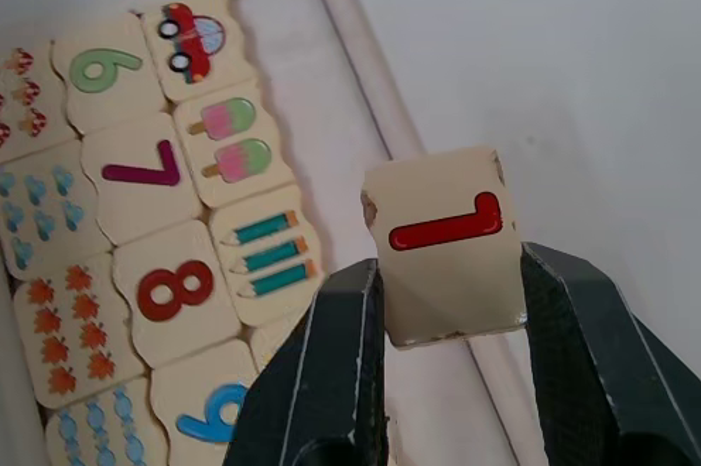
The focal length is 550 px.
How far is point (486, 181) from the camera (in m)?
0.099
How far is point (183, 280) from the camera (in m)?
0.151
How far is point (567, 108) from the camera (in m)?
0.170
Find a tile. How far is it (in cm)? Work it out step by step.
Position in the image: (438, 211)
Opposite edges: (429, 157), (462, 336)
Size in pixels = sqrt((462 - 429)^2 + (336 - 157)^2) = 182 px
Actual size: about 3.3 cm
Depth = focal length * actual size / size in pixels = 550 * 3.3 / 182 = 10.0 cm
